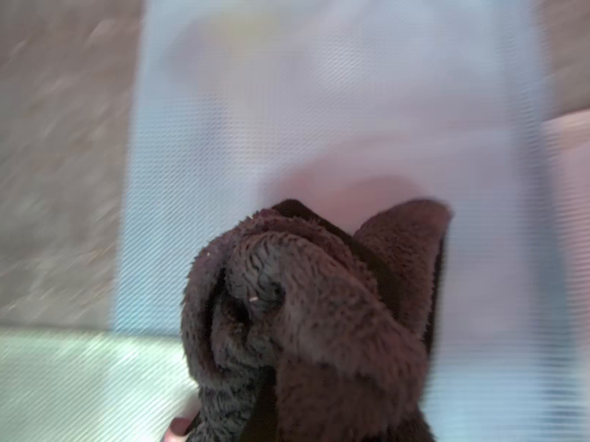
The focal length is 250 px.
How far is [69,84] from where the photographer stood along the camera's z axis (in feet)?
0.551

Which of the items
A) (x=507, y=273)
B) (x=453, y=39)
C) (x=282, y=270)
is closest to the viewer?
(x=282, y=270)

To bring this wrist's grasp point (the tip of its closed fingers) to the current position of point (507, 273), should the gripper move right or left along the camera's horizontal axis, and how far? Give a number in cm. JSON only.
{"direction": "right", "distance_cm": 10.7}

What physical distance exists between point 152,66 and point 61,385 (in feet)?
0.578

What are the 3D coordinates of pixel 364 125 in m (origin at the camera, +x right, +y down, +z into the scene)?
(0.042, -0.053, 0.144)

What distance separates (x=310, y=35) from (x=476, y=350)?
0.637 feet

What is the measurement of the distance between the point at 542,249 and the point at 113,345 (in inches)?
9.27

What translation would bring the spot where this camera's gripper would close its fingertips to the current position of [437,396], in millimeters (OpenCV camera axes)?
(65, 33, 26)

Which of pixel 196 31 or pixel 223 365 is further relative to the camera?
pixel 196 31

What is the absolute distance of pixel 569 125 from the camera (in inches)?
5.26

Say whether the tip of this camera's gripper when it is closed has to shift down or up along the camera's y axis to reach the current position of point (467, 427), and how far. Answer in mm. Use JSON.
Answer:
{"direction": "down", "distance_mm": 45}

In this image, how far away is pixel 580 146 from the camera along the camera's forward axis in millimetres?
131

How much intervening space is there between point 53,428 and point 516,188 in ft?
0.893

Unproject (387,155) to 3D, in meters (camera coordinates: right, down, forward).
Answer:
(0.054, -0.036, 0.140)

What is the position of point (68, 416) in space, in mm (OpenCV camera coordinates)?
(-115, 93, 135)

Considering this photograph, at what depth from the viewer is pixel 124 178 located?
0.506ft

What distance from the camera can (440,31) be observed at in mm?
148

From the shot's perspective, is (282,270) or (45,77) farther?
(45,77)

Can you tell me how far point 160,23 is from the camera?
0.168 m

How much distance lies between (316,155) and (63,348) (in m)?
0.168

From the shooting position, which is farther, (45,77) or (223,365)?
(45,77)

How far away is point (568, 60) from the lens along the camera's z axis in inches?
5.50

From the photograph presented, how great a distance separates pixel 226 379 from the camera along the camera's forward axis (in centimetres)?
7.7

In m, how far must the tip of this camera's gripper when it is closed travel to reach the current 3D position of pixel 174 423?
0.088

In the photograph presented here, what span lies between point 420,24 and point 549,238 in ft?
0.460

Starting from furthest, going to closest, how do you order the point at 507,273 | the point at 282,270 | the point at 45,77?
the point at 45,77, the point at 507,273, the point at 282,270

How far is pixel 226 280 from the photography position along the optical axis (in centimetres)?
8.5
